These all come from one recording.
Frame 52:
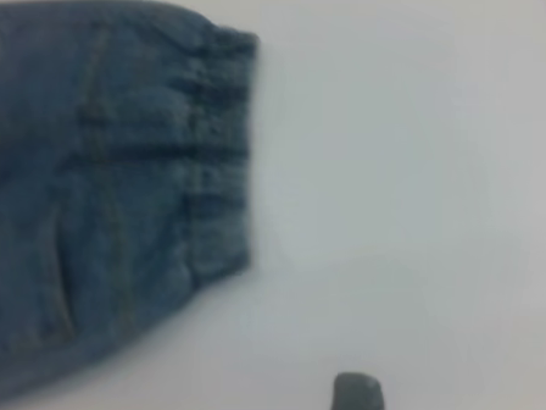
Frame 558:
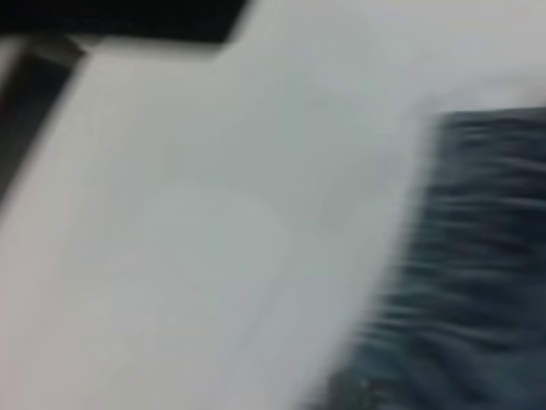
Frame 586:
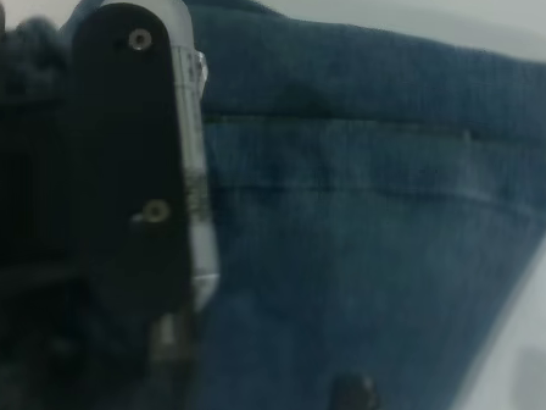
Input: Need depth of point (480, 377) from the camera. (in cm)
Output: The camera is 25.4 centimetres from point (480, 377).
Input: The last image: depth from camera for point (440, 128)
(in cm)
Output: Somewhere near 26.2 centimetres.
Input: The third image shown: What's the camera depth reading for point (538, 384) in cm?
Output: Roughly 24.7 centimetres.
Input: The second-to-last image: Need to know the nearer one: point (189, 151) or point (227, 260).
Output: Point (227, 260), it seems.
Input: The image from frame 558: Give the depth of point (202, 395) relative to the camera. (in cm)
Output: It's about 35.3 centimetres away.
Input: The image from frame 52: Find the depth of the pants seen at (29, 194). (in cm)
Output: The pants seen at (29, 194) sits about 52.5 centimetres away.
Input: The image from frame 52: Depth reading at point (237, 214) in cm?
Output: I'd say 49.1 centimetres.
